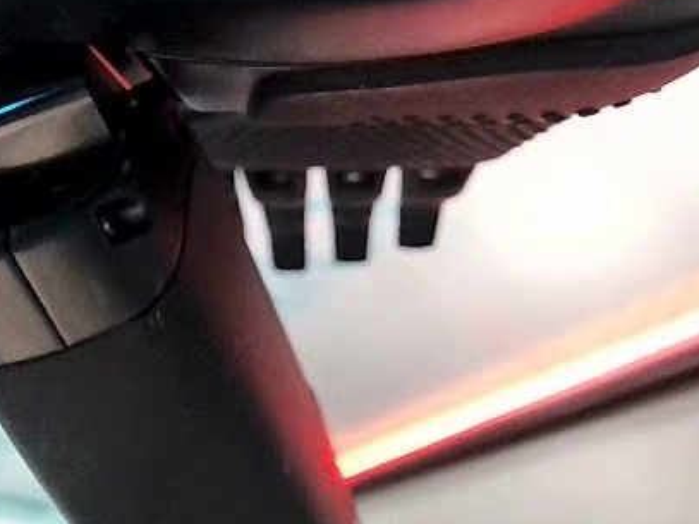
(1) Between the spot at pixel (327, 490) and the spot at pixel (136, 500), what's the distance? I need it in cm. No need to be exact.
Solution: I'd say 3 cm.
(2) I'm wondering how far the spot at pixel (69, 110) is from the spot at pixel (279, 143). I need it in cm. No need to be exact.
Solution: That's roughly 3 cm.
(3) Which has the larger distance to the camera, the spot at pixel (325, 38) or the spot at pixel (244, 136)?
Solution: The farther one is the spot at pixel (244, 136).
